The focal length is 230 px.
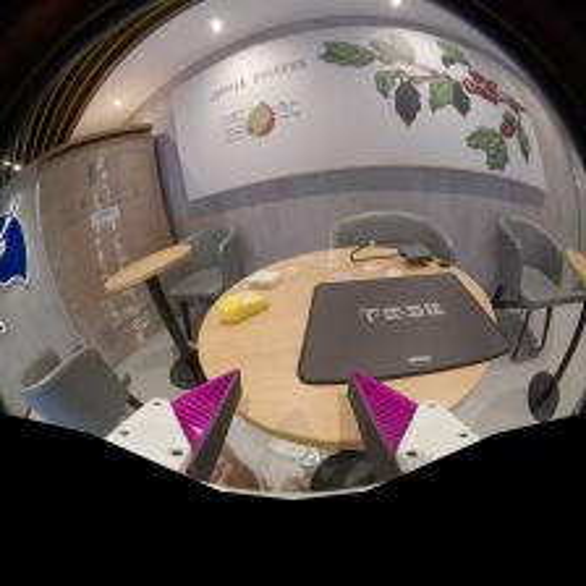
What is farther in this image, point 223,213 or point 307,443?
point 223,213

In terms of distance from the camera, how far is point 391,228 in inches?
45.32

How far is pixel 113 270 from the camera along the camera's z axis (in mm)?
1464

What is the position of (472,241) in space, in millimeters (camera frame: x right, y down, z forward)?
(1221, -343, 1174)

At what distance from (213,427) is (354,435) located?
15.1 cm

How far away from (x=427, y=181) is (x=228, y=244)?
4.564 feet

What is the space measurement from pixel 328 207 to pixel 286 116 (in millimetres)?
706

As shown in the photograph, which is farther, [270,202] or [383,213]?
[270,202]

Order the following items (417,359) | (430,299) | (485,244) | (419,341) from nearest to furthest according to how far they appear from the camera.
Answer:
(417,359) → (419,341) → (430,299) → (485,244)

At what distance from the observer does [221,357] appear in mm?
320

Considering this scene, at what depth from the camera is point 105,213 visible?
1276 mm

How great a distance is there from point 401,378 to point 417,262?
33.1cm

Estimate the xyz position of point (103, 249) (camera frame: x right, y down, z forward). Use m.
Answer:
(-1.536, -0.342, 1.332)

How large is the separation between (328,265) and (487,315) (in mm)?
387

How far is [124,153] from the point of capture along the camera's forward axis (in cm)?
124.2

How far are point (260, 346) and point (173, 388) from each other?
54.28 inches

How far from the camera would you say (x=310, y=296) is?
43.8 cm

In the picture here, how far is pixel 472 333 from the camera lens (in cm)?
24.3

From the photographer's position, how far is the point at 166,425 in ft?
0.24

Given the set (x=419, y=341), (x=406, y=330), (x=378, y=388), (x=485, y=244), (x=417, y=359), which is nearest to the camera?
(x=378, y=388)

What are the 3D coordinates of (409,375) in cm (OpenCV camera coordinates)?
(13.3, 9.6, 22.7)

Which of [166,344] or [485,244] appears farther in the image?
[166,344]

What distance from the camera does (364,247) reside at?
63.4 centimetres
